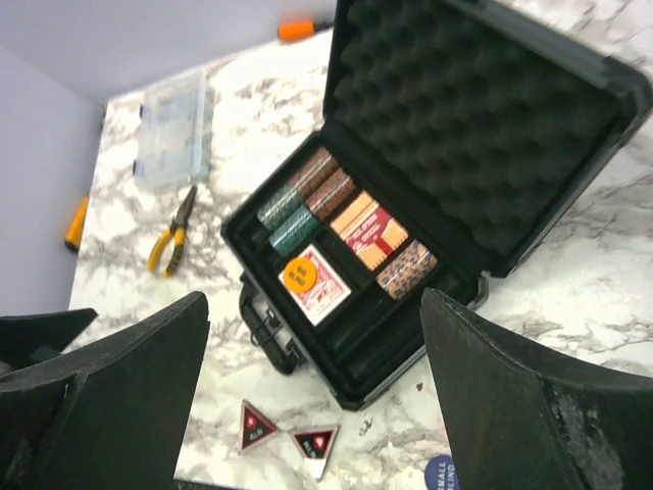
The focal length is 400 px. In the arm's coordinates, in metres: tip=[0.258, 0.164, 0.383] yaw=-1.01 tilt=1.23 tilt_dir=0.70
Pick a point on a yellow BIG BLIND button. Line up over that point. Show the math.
Yellow BIG BLIND button: at (300, 275)
Spot straight below the gripper: (449, 357)
Offset right in the image ~ -0.177 m
Offset up in the image ~ 0.113 m
Image right, in the arm's axes = (cos(yaw), sin(yaw)) = (cos(-1.01), sin(-1.01)) = (0.532, -0.847)
Image up, in the arm's axes = (-sin(yaw), cos(yaw)) = (0.847, 0.532)
Move = offset right * image right + offset up * image up = -0.177 * (0.532, -0.847) + 0.113 * (0.847, 0.532) = (0.002, 0.210) m
Goal = tip + move = (0.258, 0.164) + (0.002, 0.210) = (0.260, 0.374) m
Length of the move = sqrt(0.002**2 + 0.210**2) = 0.210 m
Lined up before the move (within 0.02 m)? 0.210 >= 0.02, so no
